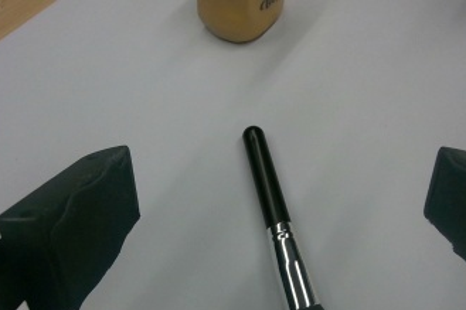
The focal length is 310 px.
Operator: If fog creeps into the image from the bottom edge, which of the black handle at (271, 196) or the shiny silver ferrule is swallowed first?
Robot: the shiny silver ferrule
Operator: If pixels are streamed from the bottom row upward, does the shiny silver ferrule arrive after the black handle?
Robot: no
